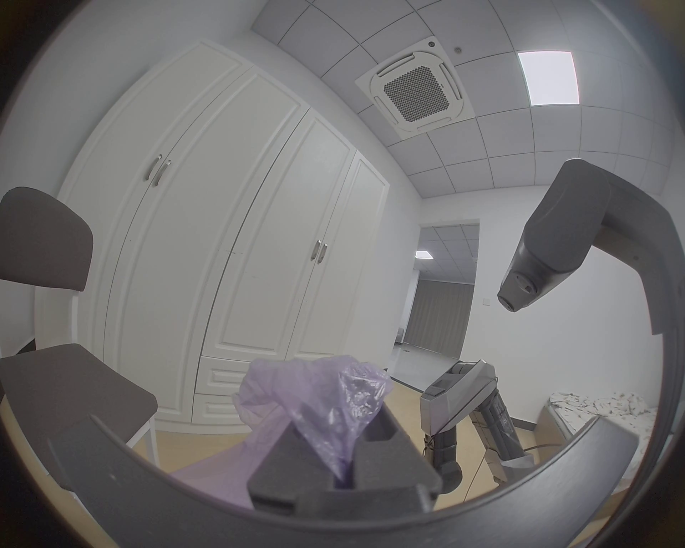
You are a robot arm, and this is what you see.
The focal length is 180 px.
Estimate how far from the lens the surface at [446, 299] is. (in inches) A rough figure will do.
Looks like 213 in.
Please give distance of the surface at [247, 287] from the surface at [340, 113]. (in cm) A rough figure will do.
About 206 cm apart.
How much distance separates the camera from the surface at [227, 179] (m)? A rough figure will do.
Looks like 0.62 m.
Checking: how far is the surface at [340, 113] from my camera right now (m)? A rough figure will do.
The camera is 1.62 m from the surface at [340, 113].
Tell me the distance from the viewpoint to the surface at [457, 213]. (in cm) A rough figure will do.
I'd say 241 cm.
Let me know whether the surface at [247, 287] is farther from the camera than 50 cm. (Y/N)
Y
